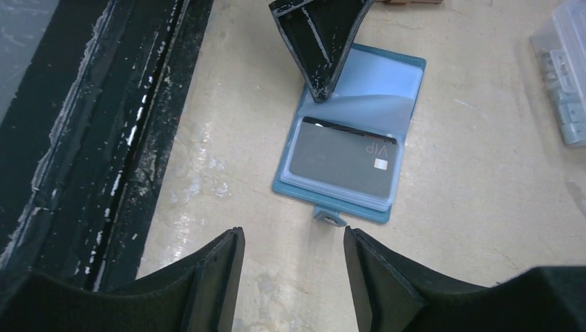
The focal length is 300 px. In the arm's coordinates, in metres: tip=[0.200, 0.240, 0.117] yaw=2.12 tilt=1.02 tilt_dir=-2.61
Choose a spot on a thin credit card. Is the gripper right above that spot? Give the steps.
Thin credit card: pixel (345, 155)
Going straight down, the gripper lands at: (290, 249)
Gap right in the picture ~ 0.048 m
Gap up in the picture ~ 0.078 m
Picture right, in the arm's axes = (cos(yaw), sin(yaw)) = (cos(2.12), sin(2.12)) = (-0.522, 0.853)
Picture up, in the arm's axes = (-sin(yaw), cos(yaw)) = (-0.853, -0.522)
Move = gap right * picture right + gap up * picture up = 0.048 * (-0.522, 0.853) + 0.078 * (-0.853, -0.522) = (-0.092, 0.000) m
Goal = tip + move = (0.200, 0.240) + (-0.092, 0.000) = (0.108, 0.240) m
Distance to move = sqrt((-0.092)**2 + 0.000**2) = 0.092 m
Lined up (within 0.02 m)? 0.092 >= 0.02, so no
